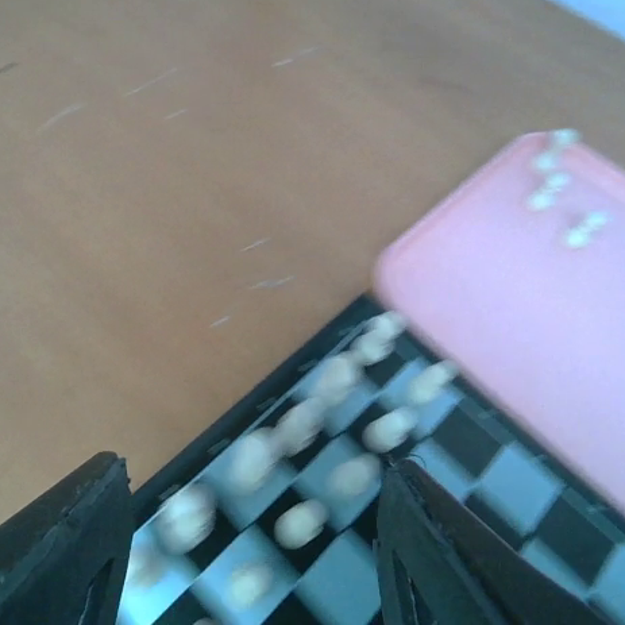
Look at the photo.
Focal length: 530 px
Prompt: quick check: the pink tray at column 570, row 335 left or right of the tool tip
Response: right

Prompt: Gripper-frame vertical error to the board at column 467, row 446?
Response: 0.112m down

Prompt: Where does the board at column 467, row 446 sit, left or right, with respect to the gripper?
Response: right

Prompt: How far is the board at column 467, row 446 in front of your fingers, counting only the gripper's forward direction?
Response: 0.141m

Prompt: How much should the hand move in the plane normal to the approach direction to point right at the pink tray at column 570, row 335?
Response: 0.190m to the right and 0.088m down

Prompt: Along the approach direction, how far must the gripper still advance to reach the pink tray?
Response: 0.214m

